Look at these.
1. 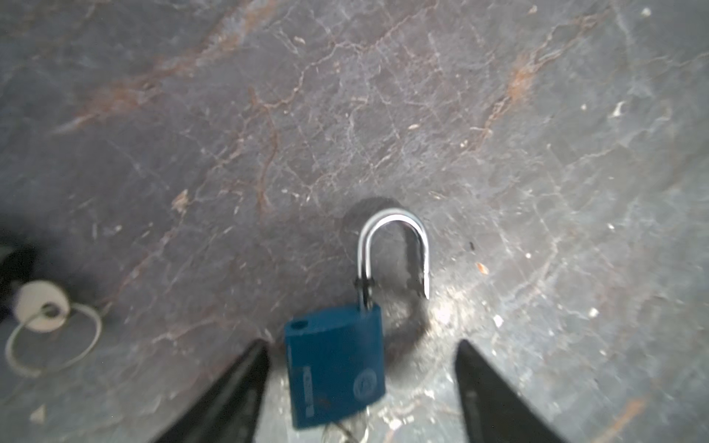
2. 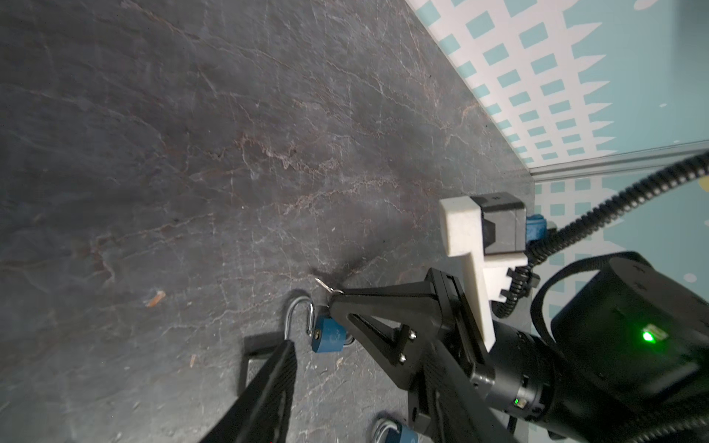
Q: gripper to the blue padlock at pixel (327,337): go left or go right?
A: For alignment with the blue padlock at pixel (327,337), the direction of travel is left.
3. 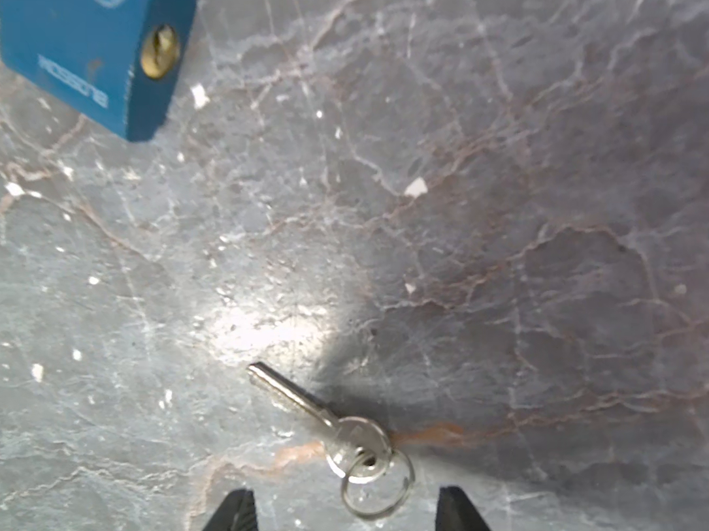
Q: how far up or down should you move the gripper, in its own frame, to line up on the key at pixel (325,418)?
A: In gripper coordinates, the vertical delta from the gripper's pointing axis to the key at pixel (325,418) is 0.4cm up.
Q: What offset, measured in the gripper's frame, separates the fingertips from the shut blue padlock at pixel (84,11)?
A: Along the gripper's own axes, the shut blue padlock at pixel (84,11) is offset from the fingertips by 5.0cm left, 9.1cm up and 3.7cm forward.
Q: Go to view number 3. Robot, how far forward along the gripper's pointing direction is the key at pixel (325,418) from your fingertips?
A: The key at pixel (325,418) lies ahead of the gripper tips, along the gripper axis, by 2.5cm.
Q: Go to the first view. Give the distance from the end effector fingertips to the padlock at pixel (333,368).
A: The distance separating the padlock at pixel (333,368) from the fingertips is 1.1cm.
